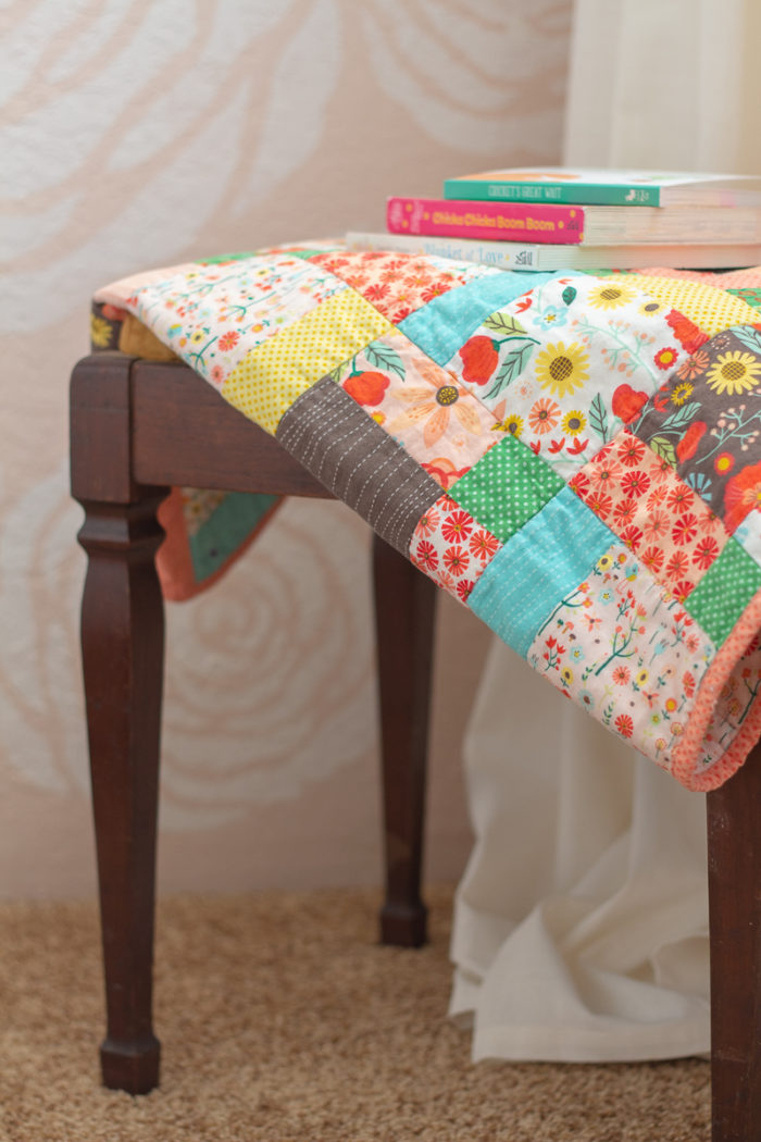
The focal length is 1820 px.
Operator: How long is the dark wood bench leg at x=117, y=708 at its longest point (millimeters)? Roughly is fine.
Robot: approx. 469 millimetres
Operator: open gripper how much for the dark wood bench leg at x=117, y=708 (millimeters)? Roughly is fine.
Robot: approx. 44 millimetres
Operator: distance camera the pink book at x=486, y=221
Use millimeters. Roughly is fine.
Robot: approx. 1111 millimetres
